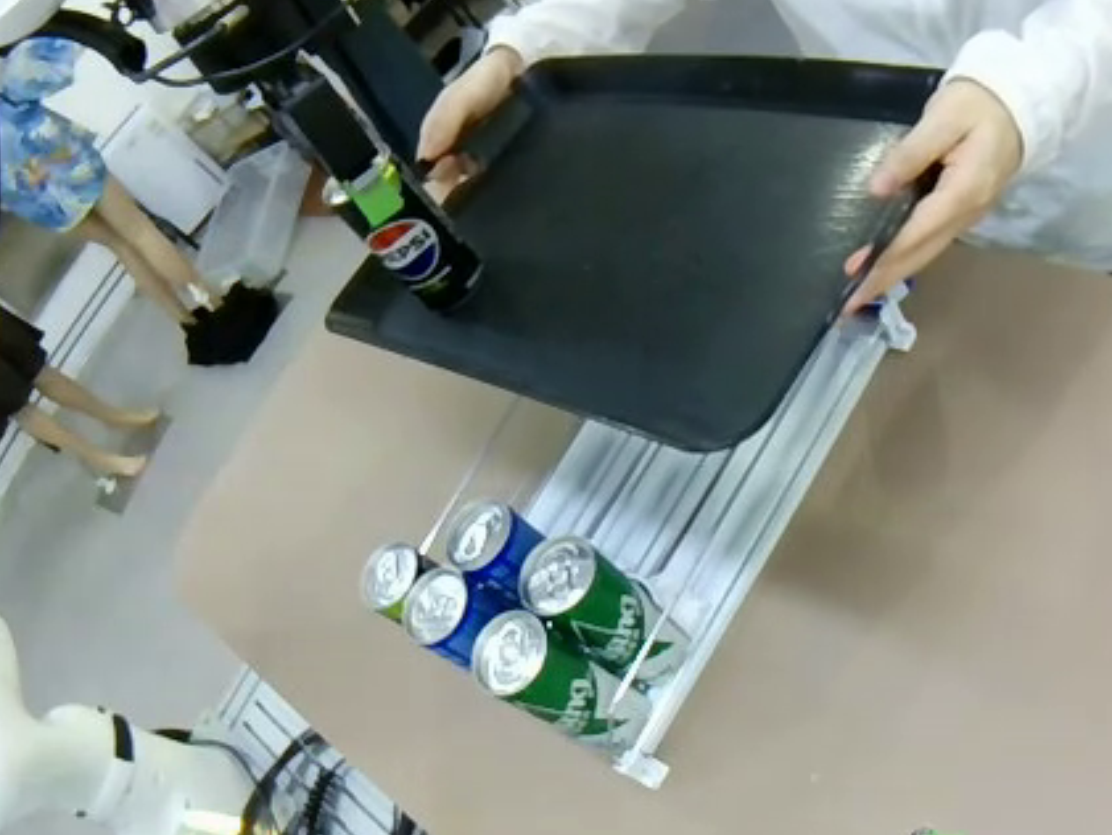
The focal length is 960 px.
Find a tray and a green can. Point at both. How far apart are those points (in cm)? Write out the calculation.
Tray: pixel (666, 215), depth ≈ 58.3 cm
Green can: pixel (524, 664), depth ≈ 54.0 cm
Offset across the image ≈ 28.8 cm
Depth offset = 58.3 - 54.0 = 4.3 cm
Total distance = sqrt(offset across the image^2 + depth offset^2) = sqrt(28.8^2 + 4.3^2) = 29.1 cm
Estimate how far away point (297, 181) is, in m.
3.048
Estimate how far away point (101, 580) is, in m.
2.887
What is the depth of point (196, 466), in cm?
284.7
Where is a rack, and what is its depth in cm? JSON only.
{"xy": [690, 521], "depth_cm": 70.0}
